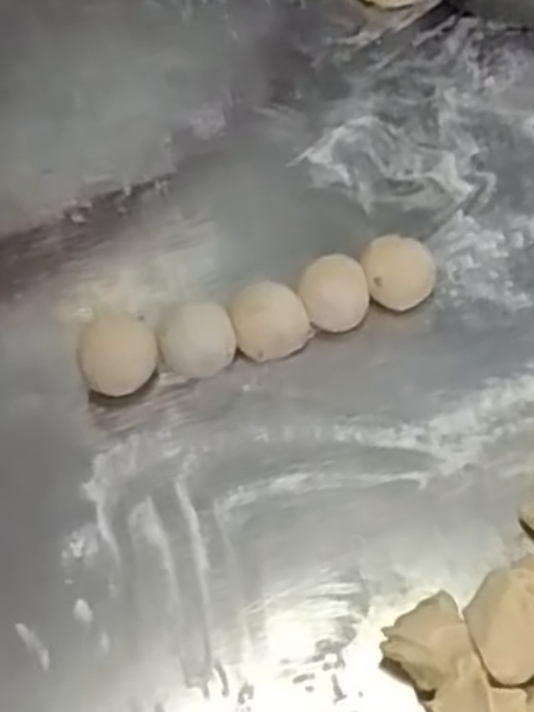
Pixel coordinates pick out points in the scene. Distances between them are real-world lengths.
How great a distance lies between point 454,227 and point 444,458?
0.180 meters

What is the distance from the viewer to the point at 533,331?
1.908 feet

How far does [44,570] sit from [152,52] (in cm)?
42.6

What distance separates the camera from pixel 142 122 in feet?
2.300

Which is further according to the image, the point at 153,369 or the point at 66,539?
the point at 153,369

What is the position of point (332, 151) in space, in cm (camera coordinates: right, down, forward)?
(4.8, -14.6, 68.2)

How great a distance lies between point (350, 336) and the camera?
0.581 m

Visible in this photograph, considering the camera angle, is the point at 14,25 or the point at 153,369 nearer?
the point at 153,369

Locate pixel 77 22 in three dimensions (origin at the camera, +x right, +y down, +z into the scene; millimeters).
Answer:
(-147, -260, 764)

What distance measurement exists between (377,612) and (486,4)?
1.699 ft

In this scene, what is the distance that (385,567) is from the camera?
1.592 feet

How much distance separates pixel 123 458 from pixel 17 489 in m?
0.057

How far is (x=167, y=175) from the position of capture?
0.673 metres

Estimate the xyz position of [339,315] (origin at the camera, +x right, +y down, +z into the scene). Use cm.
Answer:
(4.4, -2.4, 56.7)

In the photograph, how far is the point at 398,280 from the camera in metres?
0.582

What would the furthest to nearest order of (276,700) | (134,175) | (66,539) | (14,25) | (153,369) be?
(14,25) → (134,175) → (153,369) → (66,539) → (276,700)

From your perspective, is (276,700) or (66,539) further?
(66,539)

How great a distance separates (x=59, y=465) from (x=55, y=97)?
1.013ft

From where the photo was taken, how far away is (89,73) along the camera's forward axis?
72.7 cm

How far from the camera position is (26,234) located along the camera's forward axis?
632 mm

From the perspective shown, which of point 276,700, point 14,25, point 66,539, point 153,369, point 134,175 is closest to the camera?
point 276,700

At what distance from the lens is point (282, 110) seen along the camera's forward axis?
28.26 inches

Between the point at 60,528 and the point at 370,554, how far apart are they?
161 millimetres
